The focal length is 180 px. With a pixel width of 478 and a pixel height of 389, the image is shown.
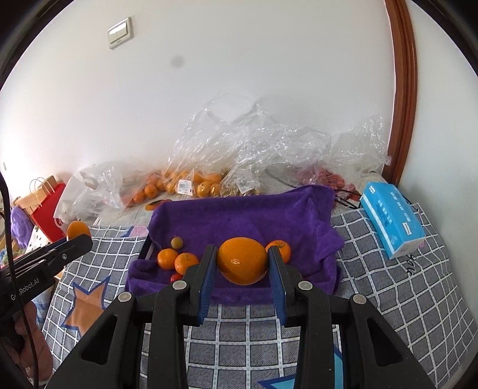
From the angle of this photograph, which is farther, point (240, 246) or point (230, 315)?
point (230, 315)

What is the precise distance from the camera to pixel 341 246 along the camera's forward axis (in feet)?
0.81

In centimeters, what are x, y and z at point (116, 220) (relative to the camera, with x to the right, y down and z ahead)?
(-35.2, 4.6, 42.5)

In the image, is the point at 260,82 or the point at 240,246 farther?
the point at 260,82

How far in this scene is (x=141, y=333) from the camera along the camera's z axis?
0.184 feet

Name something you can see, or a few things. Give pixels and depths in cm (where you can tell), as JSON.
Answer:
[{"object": "blue tissue pack", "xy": [391, 219], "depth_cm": 24.5}, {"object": "grey checked blanket", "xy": [397, 287]}, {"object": "red paper bag", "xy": [46, 207]}, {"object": "purple towel", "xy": [245, 216], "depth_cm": 38.1}]

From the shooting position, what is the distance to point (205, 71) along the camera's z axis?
36.7 cm

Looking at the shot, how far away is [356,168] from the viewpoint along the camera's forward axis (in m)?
0.41

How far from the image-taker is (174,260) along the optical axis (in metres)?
0.29

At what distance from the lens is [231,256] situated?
105 mm

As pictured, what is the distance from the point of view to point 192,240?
0.35 meters

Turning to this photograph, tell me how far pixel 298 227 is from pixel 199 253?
19.3 centimetres

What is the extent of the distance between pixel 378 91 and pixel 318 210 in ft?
1.35

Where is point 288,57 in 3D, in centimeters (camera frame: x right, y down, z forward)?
(11.1, -35.8, 33.4)

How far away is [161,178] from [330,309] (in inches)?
21.18

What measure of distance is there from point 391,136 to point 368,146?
186mm

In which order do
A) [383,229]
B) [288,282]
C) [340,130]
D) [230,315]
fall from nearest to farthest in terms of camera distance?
1. [288,282]
2. [230,315]
3. [383,229]
4. [340,130]

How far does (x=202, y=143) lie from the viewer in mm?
429
